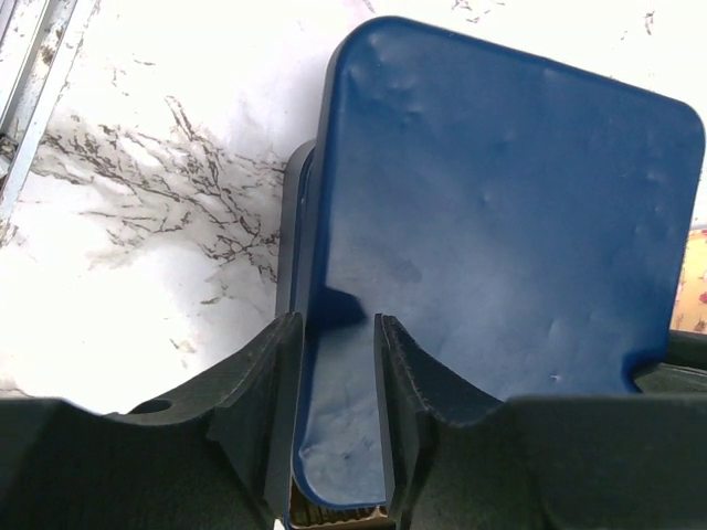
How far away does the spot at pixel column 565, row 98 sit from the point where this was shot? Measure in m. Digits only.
0.162
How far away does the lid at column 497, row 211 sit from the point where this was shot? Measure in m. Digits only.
0.162
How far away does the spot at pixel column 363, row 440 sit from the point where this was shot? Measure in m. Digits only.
0.162
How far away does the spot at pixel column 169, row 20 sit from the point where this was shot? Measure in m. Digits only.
0.182
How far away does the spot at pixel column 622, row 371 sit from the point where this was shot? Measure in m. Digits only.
0.206
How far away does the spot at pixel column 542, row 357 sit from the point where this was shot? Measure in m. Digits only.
0.187
